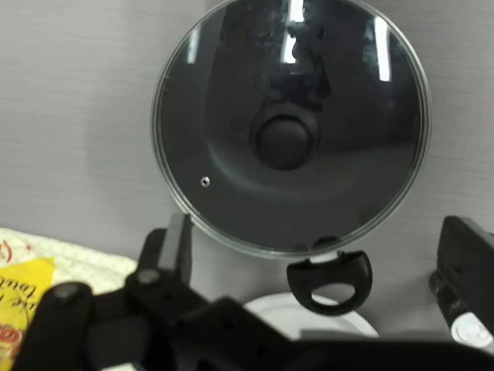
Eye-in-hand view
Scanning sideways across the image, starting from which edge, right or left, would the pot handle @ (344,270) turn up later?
left
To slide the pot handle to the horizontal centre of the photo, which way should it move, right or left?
left
